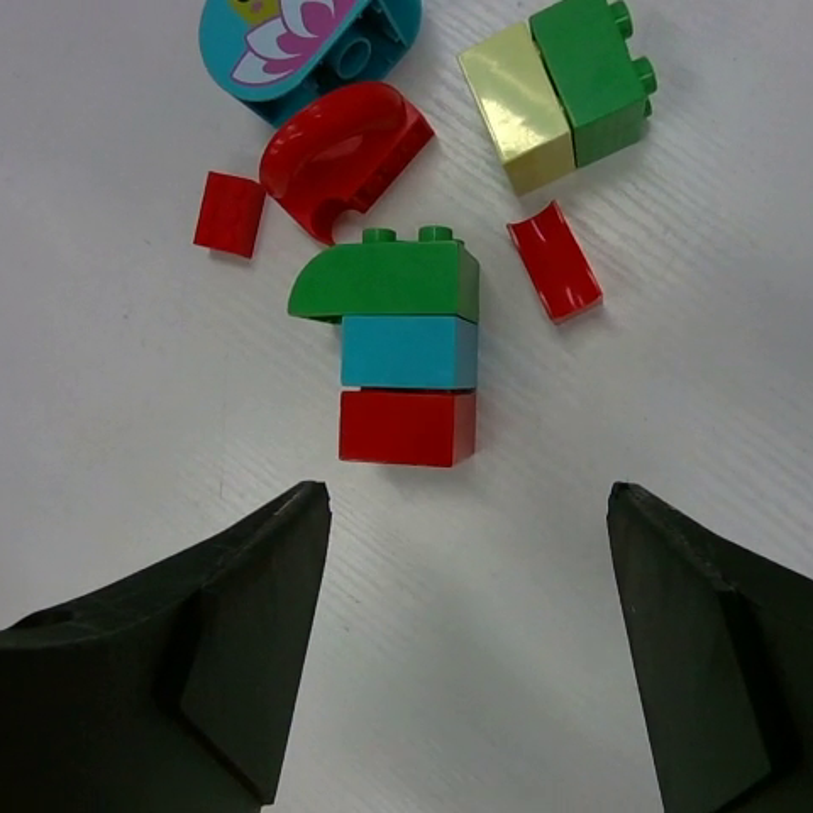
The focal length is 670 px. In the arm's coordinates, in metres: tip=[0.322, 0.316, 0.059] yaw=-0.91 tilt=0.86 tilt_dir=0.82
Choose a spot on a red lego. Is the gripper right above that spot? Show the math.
Red lego: pixel (231, 207)
Spot straight below the gripper: (500, 471)
Error right in the image ≈ -0.082 m
Error up in the image ≈ 0.082 m
Image right, in the arm's axes = (cos(yaw), sin(yaw)) = (cos(-0.91), sin(-0.91)) = (0.614, -0.790)
Image up, in the arm's axes = (-sin(yaw), cos(yaw)) = (0.790, 0.614)
Move = error right · image right + error up · image up = -0.082 · (0.614, -0.790) + 0.082 · (0.790, 0.614) = (0.014, 0.115) m
Target = tip + move = (0.322, 0.316) + (0.014, 0.115) = (0.336, 0.431) m
Length of the move = √(0.014² + 0.115²) = 0.116 m
Lined up (within 0.02 m)? 0.116 ≥ 0.02, so no
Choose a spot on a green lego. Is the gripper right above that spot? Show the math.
Green lego: pixel (603, 88)
Spot straight below the gripper: (500, 471)
Error right in the image ≈ 0.031 m
Error up in the image ≈ 0.097 m
Image right, in the arm's axes = (cos(yaw), sin(yaw)) = (cos(-0.91), sin(-0.91)) = (0.614, -0.790)
Image up, in the arm's axes = (-sin(yaw), cos(yaw)) = (0.790, 0.614)
Move = error right · image right + error up · image up = 0.031 · (0.614, -0.790) + 0.097 · (0.790, 0.614) = (0.096, 0.035) m
Target = tip + move = (0.322, 0.316) + (0.096, 0.035) = (0.418, 0.351) m
Length of the move = √(0.096² + 0.035²) = 0.102 m
Lined up (within 0.02 m)? 0.102 ≥ 0.02, so no
